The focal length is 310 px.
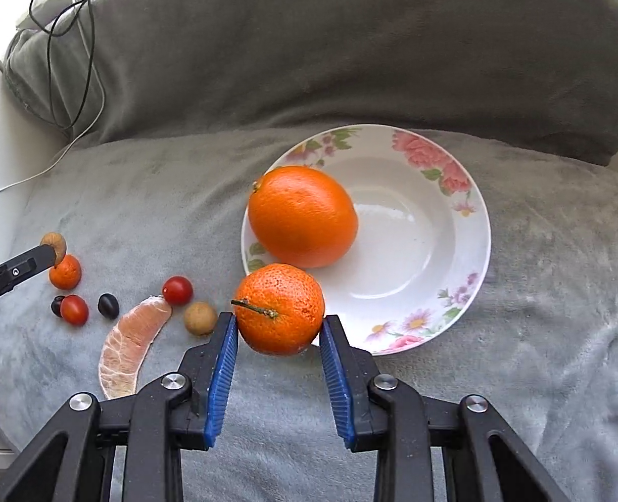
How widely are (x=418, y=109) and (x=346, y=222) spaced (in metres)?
0.160

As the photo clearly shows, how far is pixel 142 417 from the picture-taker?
0.189 feet

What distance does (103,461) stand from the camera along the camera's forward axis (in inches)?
2.10

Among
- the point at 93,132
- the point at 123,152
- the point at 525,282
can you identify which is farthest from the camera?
the point at 93,132

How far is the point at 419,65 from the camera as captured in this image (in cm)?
22.2

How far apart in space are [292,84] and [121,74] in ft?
0.675

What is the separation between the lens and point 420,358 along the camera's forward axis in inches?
7.75

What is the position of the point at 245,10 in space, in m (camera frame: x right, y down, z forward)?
(-0.047, -0.200, 0.199)

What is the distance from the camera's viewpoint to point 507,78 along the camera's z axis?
20.1cm

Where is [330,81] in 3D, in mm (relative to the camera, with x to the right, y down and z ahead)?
(24, -159, 264)

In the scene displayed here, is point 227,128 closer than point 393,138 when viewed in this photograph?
No

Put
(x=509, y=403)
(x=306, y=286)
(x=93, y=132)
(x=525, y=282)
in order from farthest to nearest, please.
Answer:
(x=93, y=132) → (x=525, y=282) → (x=509, y=403) → (x=306, y=286)

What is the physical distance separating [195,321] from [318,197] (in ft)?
0.406

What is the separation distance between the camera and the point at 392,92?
258 mm

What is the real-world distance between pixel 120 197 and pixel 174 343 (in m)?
0.189

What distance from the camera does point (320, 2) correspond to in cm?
18.6

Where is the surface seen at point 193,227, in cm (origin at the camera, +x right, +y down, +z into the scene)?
(-10.5, -2.1, 27.0)

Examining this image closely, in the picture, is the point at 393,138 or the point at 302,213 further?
the point at 393,138

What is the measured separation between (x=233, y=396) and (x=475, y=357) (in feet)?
0.584

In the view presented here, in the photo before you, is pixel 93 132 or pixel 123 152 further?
pixel 93 132

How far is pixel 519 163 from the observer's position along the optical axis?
23.8 cm

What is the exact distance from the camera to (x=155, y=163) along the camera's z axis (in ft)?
1.023

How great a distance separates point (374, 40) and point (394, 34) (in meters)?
0.019
